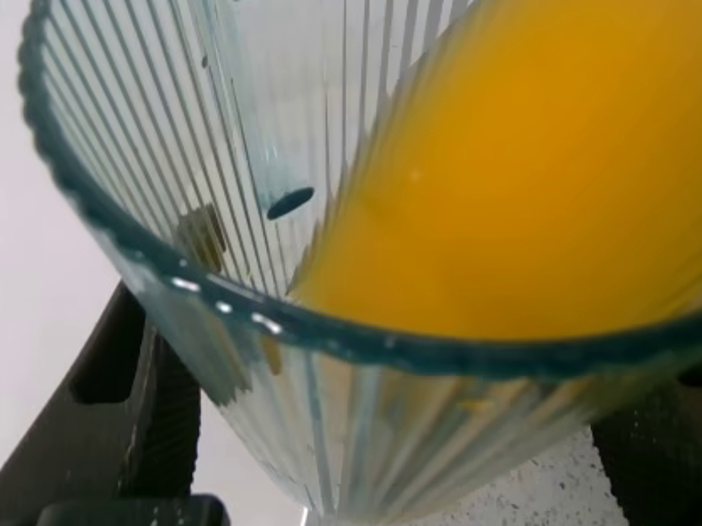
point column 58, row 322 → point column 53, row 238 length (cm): 5.5
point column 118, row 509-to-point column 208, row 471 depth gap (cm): 35.0
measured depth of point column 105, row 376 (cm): 7.8
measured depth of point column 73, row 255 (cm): 32.9
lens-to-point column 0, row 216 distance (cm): 30.8
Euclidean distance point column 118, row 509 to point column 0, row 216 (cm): 31.0
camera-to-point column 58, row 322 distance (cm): 33.8
